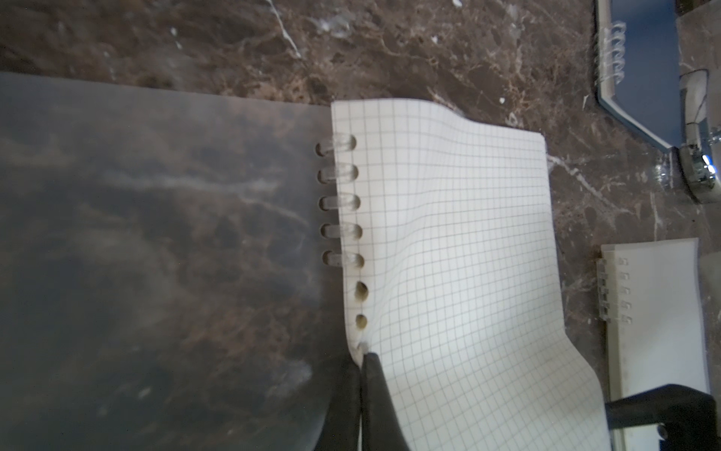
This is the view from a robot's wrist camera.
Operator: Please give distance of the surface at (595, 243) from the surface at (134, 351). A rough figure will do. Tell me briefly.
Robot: Best guess: 27 centimeters.
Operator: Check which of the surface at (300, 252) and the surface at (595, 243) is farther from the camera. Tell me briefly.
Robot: The surface at (595, 243) is further away.
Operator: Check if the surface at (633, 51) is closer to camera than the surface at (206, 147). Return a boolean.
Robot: False
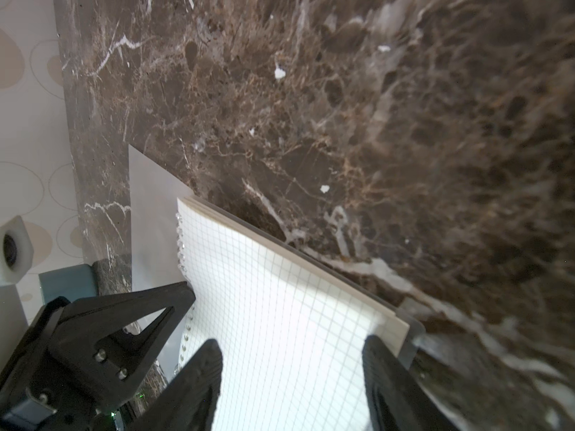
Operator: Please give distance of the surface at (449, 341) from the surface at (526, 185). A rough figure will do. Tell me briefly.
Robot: Best guess: 5 centimeters.
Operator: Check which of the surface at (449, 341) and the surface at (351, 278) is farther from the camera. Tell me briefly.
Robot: The surface at (351, 278) is further away.
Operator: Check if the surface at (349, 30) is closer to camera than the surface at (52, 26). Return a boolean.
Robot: True
